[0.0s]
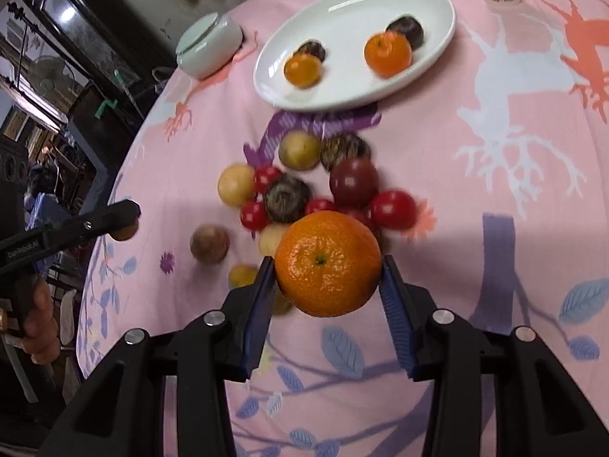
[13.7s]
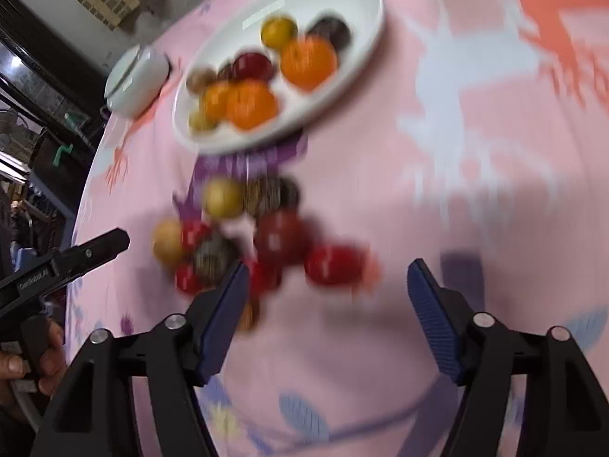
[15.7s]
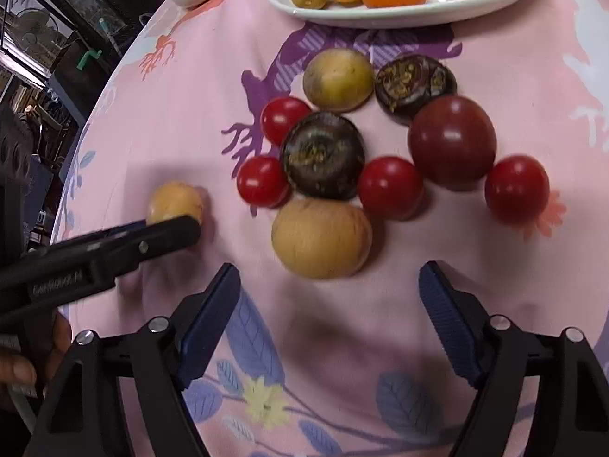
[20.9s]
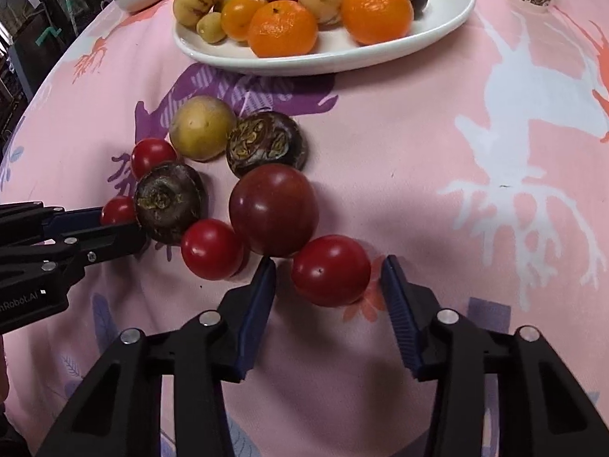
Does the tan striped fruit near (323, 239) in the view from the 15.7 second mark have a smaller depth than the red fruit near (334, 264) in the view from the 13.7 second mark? yes
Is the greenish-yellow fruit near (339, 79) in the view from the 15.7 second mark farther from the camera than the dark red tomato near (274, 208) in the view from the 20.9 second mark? yes
